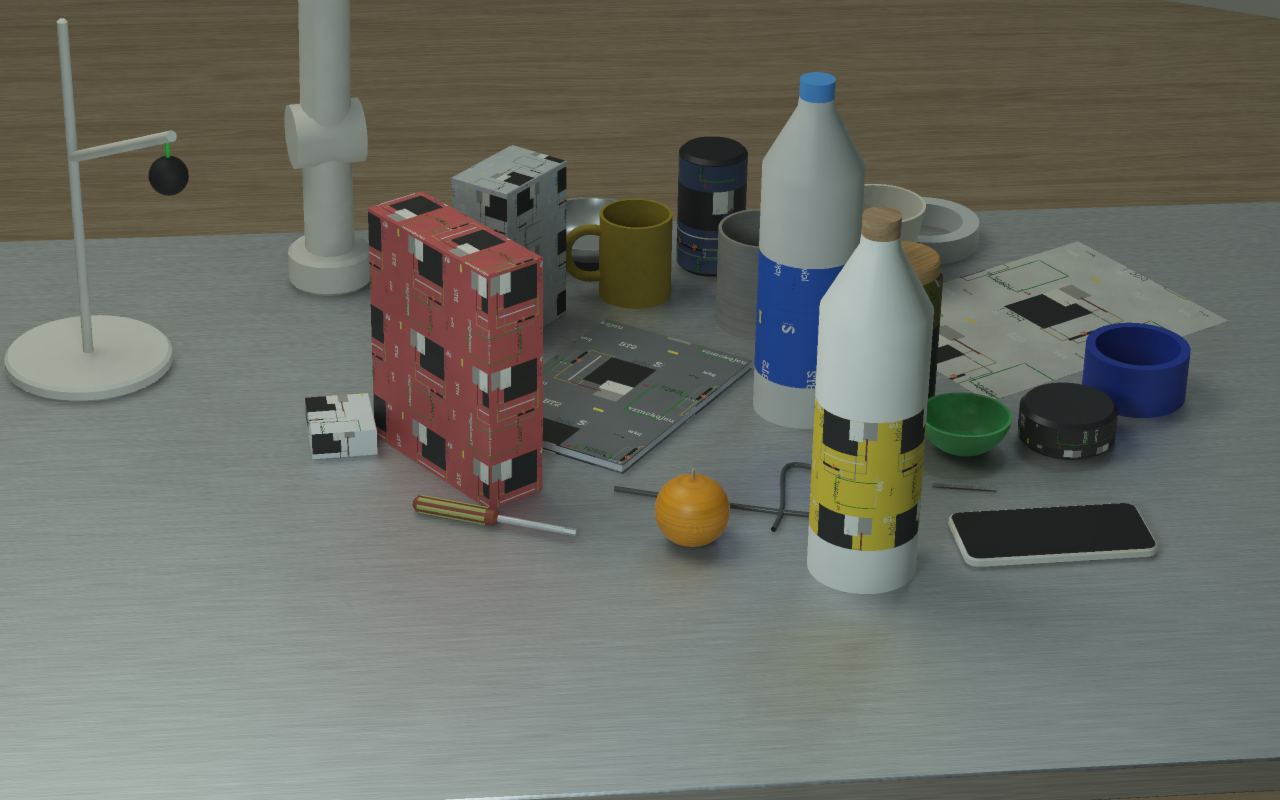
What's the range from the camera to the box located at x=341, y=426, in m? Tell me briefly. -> About 2.55 m from the camera.
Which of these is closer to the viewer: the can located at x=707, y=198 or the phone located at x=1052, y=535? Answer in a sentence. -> The phone sits closer.
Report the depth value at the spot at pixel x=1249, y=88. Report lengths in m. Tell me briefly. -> Around 5.45 m.
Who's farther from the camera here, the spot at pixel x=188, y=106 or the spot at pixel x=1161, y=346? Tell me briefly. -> The spot at pixel x=188, y=106, by depth.
